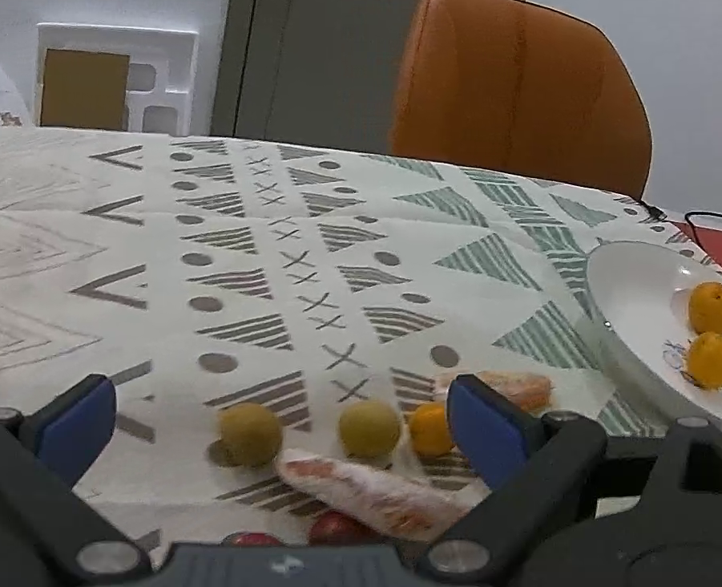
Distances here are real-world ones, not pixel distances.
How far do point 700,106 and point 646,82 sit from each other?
0.190m

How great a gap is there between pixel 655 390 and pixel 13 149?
1.590ft

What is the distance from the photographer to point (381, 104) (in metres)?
1.745

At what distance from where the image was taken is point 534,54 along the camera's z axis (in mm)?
823

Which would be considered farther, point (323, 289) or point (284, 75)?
point (284, 75)

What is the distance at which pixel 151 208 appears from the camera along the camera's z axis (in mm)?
382

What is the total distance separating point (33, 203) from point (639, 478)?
0.382 metres

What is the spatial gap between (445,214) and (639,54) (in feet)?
3.622

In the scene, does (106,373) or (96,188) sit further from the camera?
(96,188)

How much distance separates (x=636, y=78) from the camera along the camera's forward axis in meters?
1.258

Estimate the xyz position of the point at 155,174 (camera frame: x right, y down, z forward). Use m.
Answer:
(-0.152, -0.088, 0.419)

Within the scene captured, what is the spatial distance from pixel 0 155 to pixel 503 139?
0.685 meters

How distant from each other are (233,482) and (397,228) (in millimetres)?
249

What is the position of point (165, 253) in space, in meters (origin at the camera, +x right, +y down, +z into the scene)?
(-0.117, -0.024, 0.344)

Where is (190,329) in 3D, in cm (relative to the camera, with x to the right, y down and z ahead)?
(-8.5, 1.9, 29.0)

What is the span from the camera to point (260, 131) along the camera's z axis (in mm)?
1709

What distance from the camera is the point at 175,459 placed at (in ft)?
0.771

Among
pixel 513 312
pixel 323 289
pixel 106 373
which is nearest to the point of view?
pixel 106 373

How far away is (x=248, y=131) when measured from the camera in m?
1.700

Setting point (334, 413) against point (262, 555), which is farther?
point (334, 413)

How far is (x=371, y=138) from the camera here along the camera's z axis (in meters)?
1.797

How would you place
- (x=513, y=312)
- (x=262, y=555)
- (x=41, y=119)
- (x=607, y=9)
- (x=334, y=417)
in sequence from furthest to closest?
(x=41, y=119) → (x=607, y=9) → (x=513, y=312) → (x=334, y=417) → (x=262, y=555)

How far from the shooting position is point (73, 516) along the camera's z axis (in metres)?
0.065
